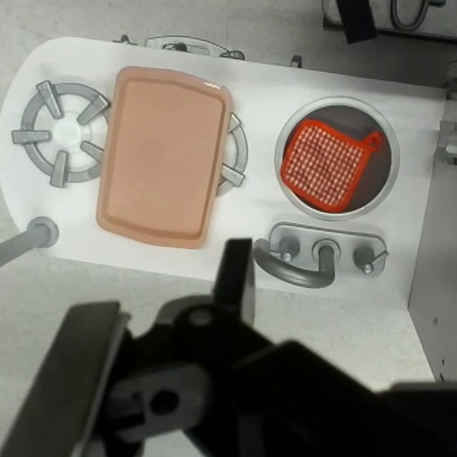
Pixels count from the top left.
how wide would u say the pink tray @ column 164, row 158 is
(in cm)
15
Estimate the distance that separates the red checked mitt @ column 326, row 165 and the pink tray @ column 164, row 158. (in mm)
217
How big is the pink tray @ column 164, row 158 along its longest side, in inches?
9
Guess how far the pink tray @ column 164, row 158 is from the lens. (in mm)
758
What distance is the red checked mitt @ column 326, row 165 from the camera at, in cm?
79
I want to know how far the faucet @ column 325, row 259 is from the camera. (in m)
0.73
